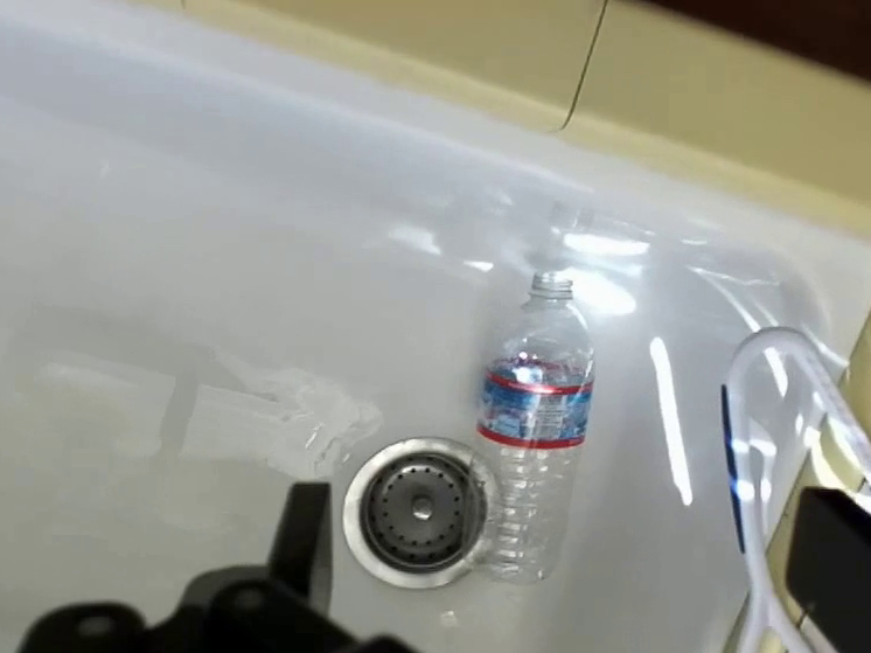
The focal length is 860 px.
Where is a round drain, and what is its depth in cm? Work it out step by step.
Pixel: (417, 492)
Edge pixels: (412, 586), (421, 438)
Size in pixels = sqrt((421 - 412)^2 + (586 - 438)^2) = 148 px
Real size ≈ 10.9 cm
Depth = focal length * real size / size in pixels = 860 * 10.9 / 148 = 63.3 cm
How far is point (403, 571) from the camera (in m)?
0.609
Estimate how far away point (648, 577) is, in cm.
52.0
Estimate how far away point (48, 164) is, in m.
0.505
